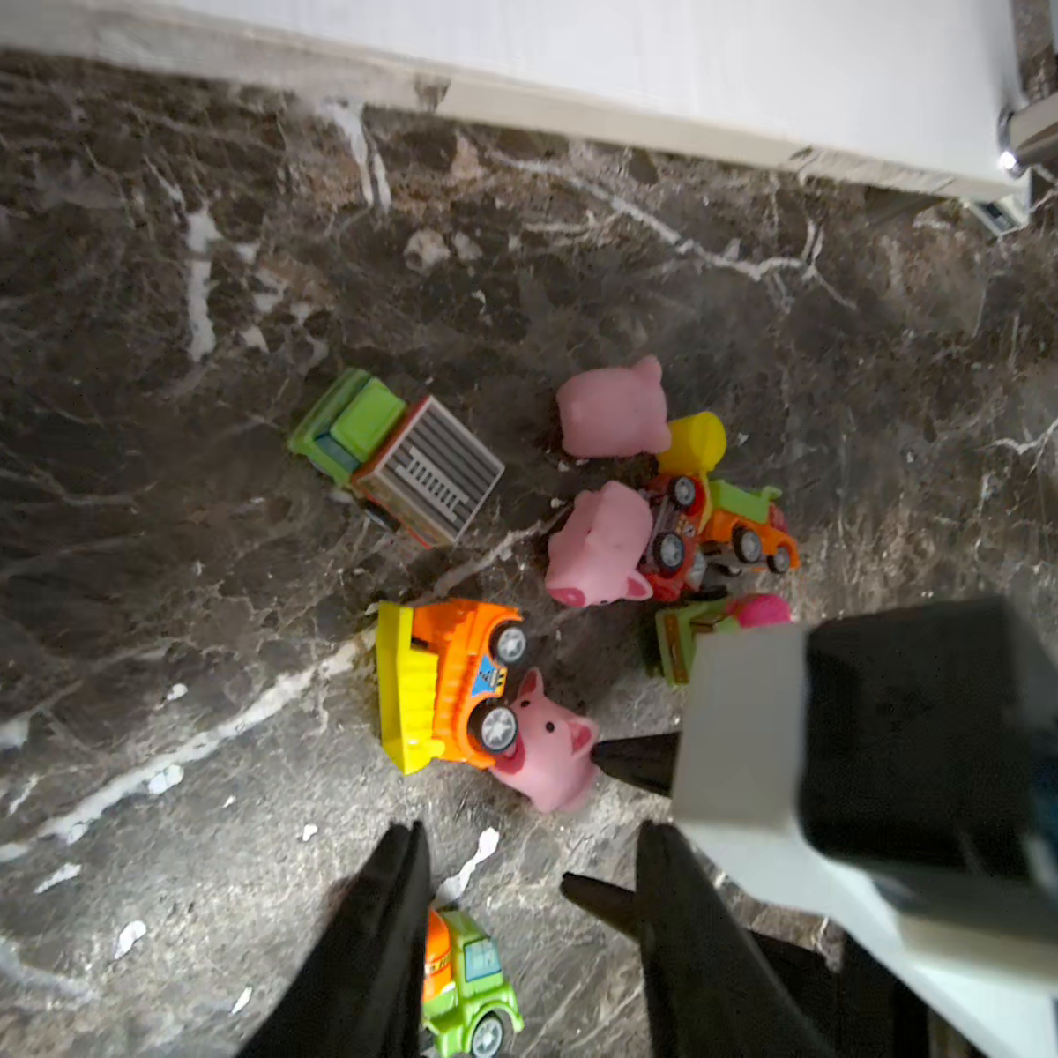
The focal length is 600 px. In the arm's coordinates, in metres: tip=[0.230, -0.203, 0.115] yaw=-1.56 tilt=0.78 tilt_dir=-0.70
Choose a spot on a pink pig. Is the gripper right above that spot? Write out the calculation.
Pink pig: pixel (611, 402)
Going straight down, the gripper lands at: (355, 719)
Offset right in the picture ~ 0.078 m
Offset up in the picture ~ 0.096 m
Picture right, in the arm's axes = (cos(yaw), sin(yaw)) = (cos(-1.56), sin(-1.56)) = (0.011, -1.000)
Picture up, in the arm's axes = (-sin(yaw), cos(yaw)) = (1.000, 0.011)
Move = offset right * picture right + offset up * picture up = 0.078 * (0.011, -1.000) + 0.096 * (1.000, 0.011) = (0.097, -0.077) m
Target = tip + move = (0.230, -0.203) + (0.097, -0.077) = (0.327, -0.280) m
Distance to move = sqrt(0.097**2 + (-0.077)**2) = 0.124 m
Lined up (within 0.02 m)? 0.124 >= 0.02, so no
